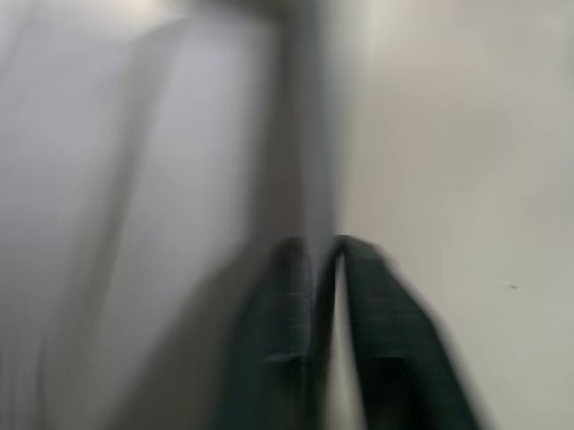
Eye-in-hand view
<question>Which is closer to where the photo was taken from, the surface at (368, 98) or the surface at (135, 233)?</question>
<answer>Should be the surface at (135, 233).</answer>
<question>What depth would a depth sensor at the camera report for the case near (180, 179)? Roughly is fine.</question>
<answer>I'd estimate 0.12 meters.</answer>
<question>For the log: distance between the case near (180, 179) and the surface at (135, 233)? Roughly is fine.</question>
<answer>That's roughly 0.02 meters.</answer>
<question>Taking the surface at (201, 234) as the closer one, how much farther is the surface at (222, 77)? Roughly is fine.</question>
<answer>0.03 meters, approximately.</answer>
